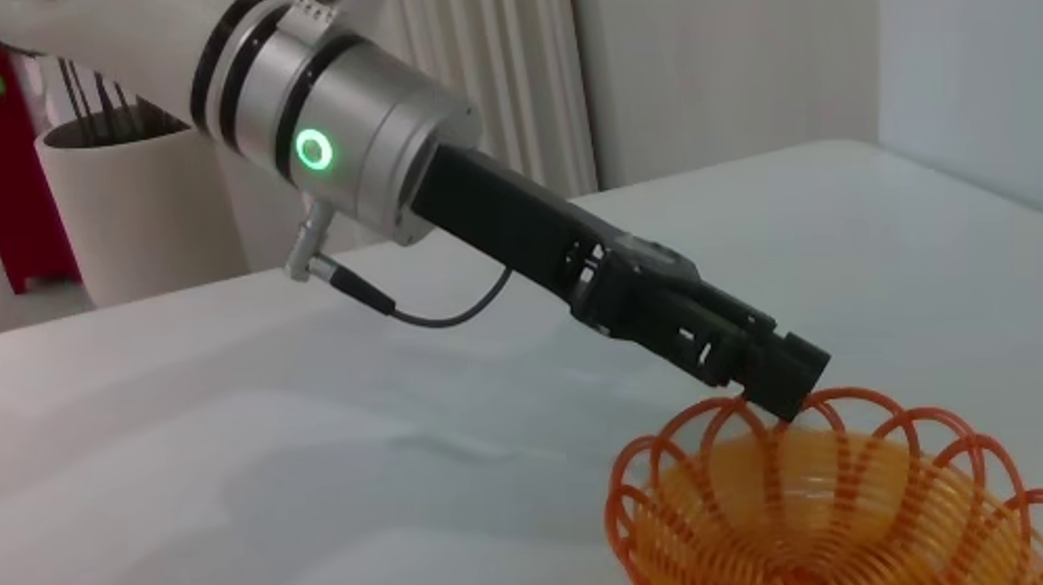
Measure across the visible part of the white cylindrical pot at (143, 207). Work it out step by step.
Real span ~ 24.4 cm
Edges: (63, 221), (216, 165)
Apparent span = sqrt((216 - 63)**2 + (221 - 165)**2) = 163 px
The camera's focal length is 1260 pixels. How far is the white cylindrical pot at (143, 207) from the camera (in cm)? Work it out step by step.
Distance from the camera = focal length * real span / apparent span = 1260 * 24.4 / 163 = 188.6 cm
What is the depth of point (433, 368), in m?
0.62
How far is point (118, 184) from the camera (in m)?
1.93
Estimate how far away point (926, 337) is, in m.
0.59
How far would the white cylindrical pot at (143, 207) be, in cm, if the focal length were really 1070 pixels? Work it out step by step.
Distance from the camera = focal length * real span / apparent span = 1070 * 24.4 / 163 = 160.2 cm
